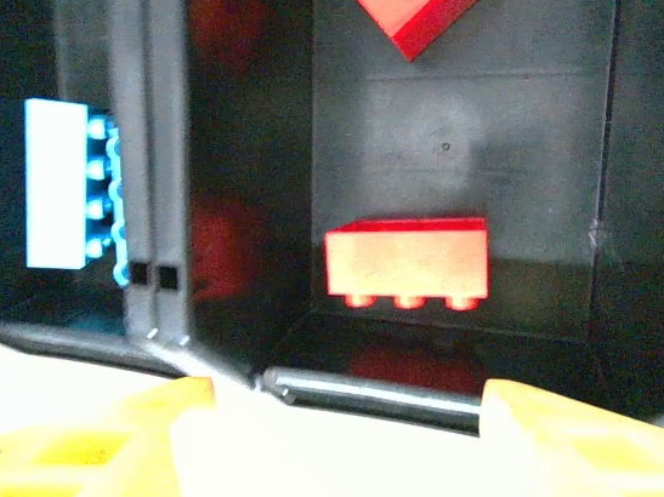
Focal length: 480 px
The z-distance from the camera to the surface at (39, 64) is 20.1 cm.
A string stretched from the surface at (91, 446) to the surface at (359, 469) would measure 14.4 cm.
The range from the camera to the surface at (352, 461) is 19.7 cm.
Between the surface at (91, 446) and the surface at (55, 347), the one that lies farther from the camera is the surface at (55, 347).
The depth of the surface at (359, 469) exceeds that of the surface at (504, 450) by 11.3 cm.
The distance between the lens and the surface at (84, 154) is 18.1 cm.
